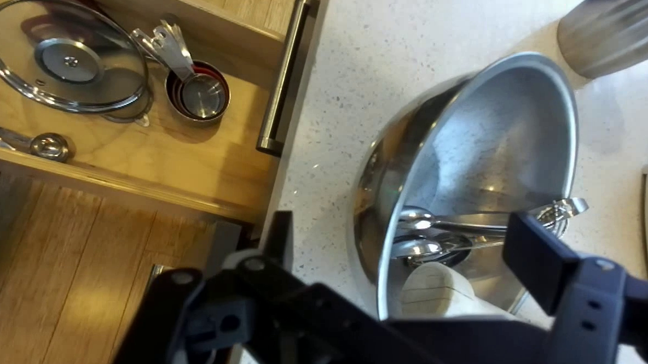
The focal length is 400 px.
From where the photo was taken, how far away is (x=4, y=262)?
953mm

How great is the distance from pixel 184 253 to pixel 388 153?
3.324 ft

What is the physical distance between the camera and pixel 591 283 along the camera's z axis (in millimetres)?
107

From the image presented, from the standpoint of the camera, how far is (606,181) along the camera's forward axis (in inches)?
16.42

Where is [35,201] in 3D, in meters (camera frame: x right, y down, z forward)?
(-0.714, 0.050, 0.995)

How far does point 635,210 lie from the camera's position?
0.425m

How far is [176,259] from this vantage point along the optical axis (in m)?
1.093

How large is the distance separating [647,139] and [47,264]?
1.195 metres

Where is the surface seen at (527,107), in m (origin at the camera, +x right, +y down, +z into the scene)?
(0.131, -0.048, 0.258)

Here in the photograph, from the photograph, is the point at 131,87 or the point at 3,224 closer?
the point at 131,87

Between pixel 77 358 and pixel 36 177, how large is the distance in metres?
0.709

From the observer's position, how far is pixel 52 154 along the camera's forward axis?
488 millimetres

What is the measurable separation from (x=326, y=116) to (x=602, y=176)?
30.8 cm

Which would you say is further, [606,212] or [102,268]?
[102,268]

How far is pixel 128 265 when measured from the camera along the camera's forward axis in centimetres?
104.9

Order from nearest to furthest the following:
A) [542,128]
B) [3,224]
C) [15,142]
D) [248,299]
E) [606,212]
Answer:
[248,299] < [542,128] < [606,212] < [15,142] < [3,224]

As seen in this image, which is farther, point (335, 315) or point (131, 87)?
point (131, 87)

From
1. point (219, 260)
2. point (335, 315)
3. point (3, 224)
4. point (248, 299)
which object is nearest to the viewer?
point (335, 315)

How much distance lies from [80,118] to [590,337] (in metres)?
0.590

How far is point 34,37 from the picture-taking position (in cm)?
48.8

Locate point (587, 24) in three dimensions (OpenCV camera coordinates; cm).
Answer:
(26.6, -15.9, 40.7)

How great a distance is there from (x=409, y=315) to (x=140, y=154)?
446 mm

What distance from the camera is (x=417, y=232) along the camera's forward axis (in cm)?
27.7
